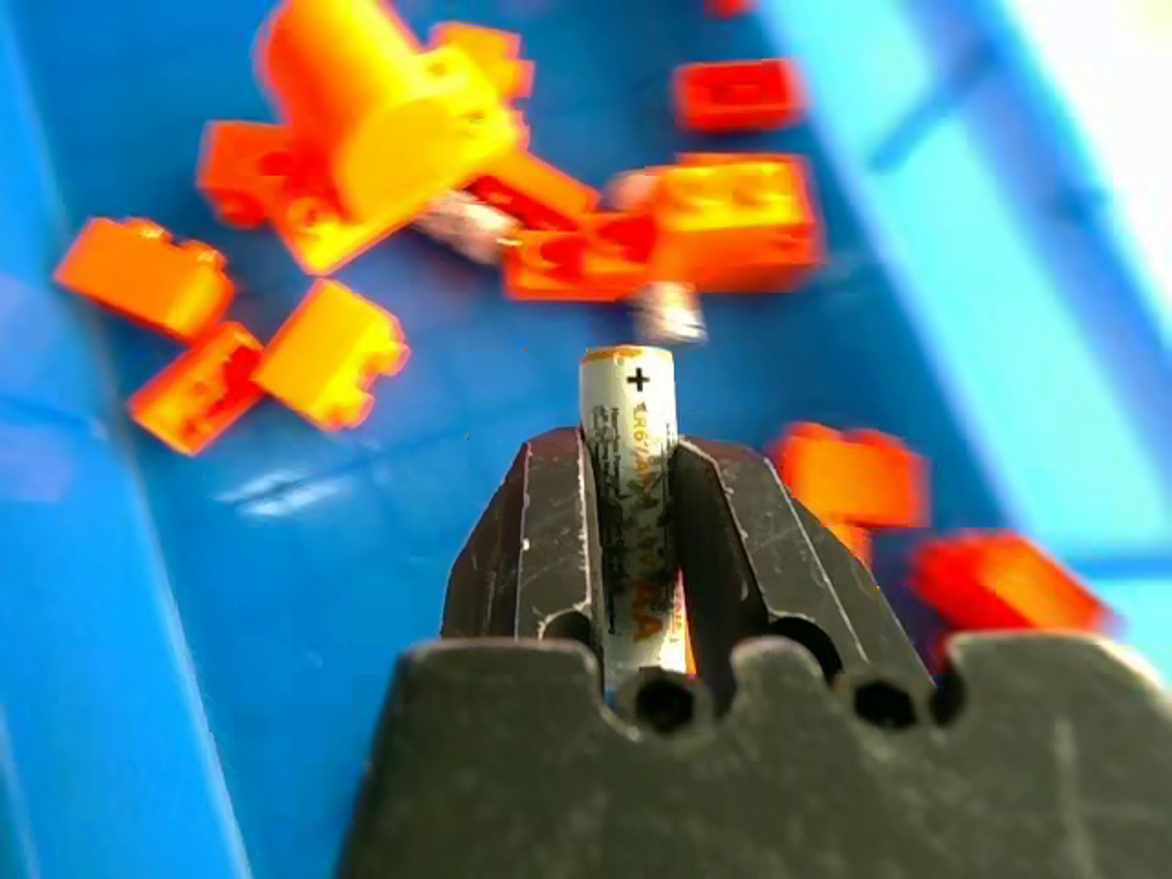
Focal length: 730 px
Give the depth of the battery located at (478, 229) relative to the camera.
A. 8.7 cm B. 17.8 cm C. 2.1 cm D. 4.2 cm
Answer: B
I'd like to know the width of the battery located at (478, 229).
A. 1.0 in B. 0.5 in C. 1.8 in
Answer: B
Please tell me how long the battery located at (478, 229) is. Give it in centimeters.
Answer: 2.1 cm.
